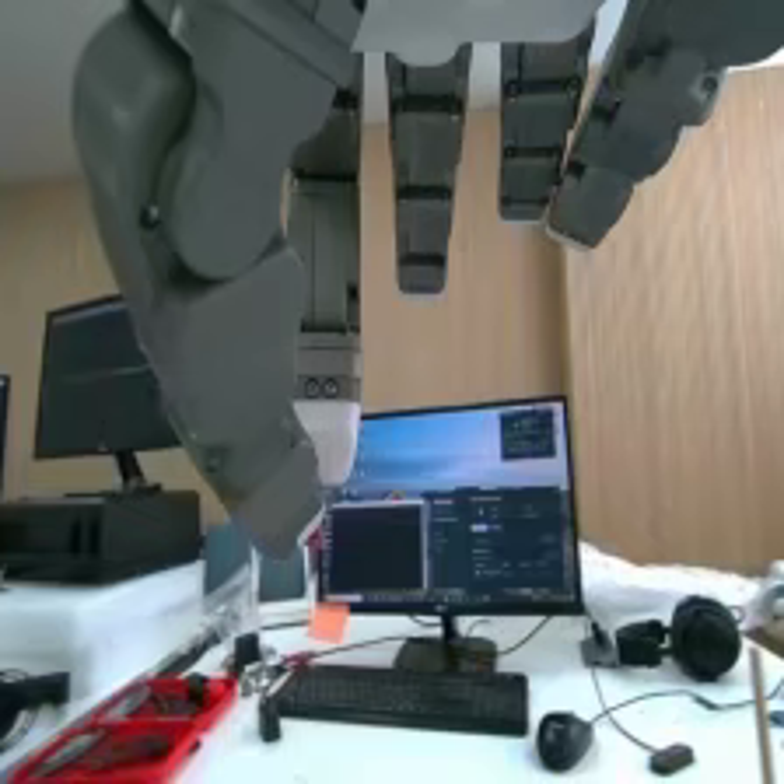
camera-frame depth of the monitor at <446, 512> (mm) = 1008
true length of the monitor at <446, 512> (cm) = 53.1
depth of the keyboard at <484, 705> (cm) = 77.0
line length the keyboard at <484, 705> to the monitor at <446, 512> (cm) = 30.7
